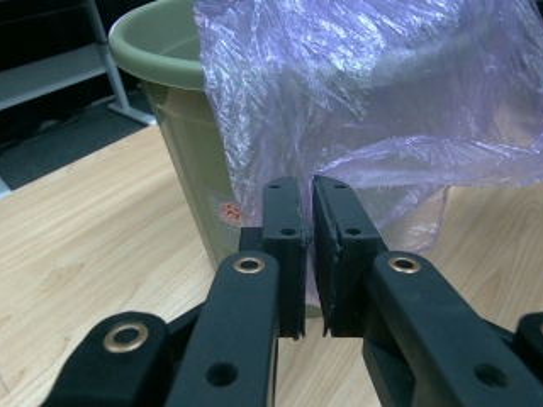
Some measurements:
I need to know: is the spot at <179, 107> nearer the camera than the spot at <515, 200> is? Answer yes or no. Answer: Yes
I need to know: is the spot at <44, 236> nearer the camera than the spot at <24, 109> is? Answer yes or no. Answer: Yes
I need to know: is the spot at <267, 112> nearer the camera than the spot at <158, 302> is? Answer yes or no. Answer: Yes
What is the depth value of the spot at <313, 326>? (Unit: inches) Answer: The spot at <313, 326> sits about 10.8 inches away.
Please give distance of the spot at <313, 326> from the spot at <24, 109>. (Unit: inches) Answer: Roughly 84.4 inches.
